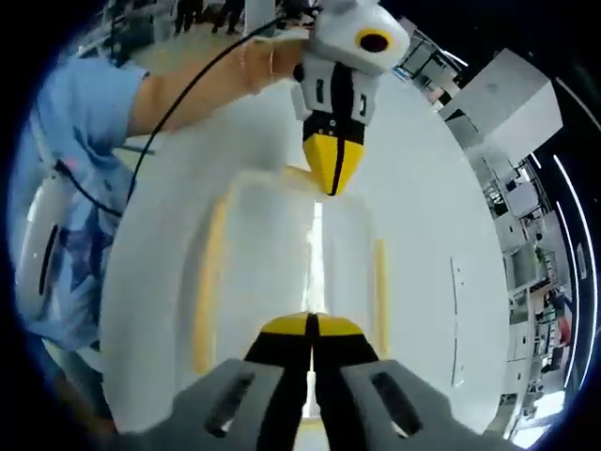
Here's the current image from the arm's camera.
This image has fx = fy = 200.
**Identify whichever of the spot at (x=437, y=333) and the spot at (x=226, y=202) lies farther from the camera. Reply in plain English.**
Depth comparison of the spot at (x=437, y=333) and the spot at (x=226, y=202): the farther is the spot at (x=437, y=333).

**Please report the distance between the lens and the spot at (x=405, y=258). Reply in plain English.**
In camera coordinates, the spot at (x=405, y=258) has a depth of 291 mm.

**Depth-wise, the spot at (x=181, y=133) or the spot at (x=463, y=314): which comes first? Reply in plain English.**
Comparing how far the spot at (x=181, y=133) and the spot at (x=463, y=314) are from the camera, the nearer is the spot at (x=181, y=133).

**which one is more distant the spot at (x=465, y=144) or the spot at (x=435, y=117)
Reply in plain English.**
In terms of distance to the camera, between the spot at (x=465, y=144) and the spot at (x=435, y=117) the larger belongs to the spot at (x=465, y=144).

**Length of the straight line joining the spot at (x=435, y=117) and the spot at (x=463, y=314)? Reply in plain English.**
The distance separating the spot at (x=435, y=117) and the spot at (x=463, y=314) is roughly 1122 mm.

